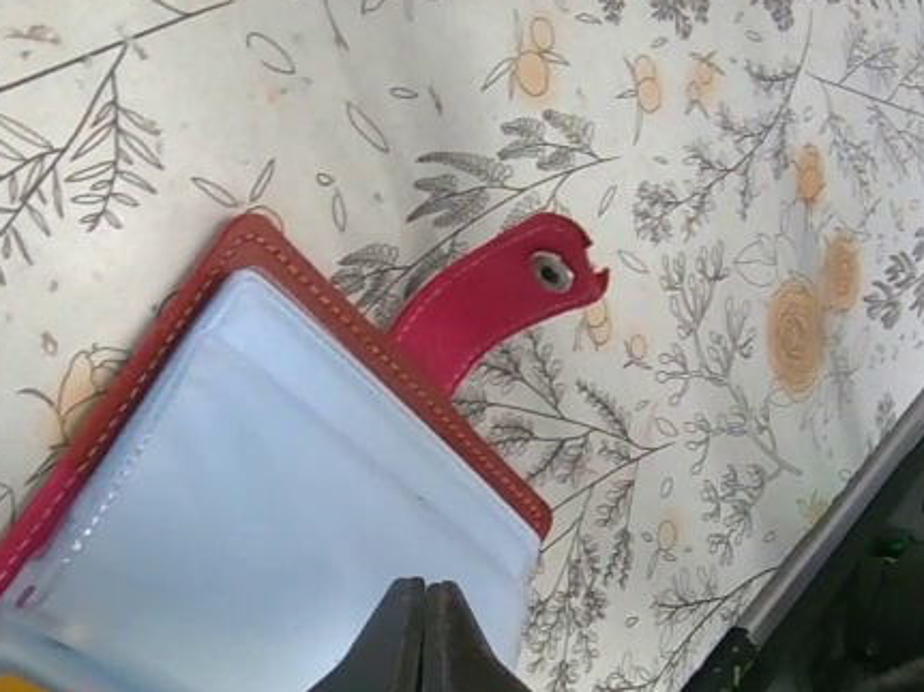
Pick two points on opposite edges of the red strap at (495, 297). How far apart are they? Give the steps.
True size ≈ 2.0 cm
Endpoints: (469, 256), (518, 331)
Apparent size = √((518 - 469)² + (331 - 256)²) = 90 px
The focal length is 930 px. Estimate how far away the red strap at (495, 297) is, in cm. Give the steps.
Depth = focal length · true size / apparent size = 930 · 2.0 / 90 = 20.7 cm
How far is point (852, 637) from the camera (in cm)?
31.8
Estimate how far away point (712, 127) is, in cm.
27.6
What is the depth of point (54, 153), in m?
0.15
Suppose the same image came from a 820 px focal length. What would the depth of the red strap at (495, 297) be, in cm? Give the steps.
Depth = focal length · true size / apparent size = 820 · 2.0 / 90 = 18.2 cm
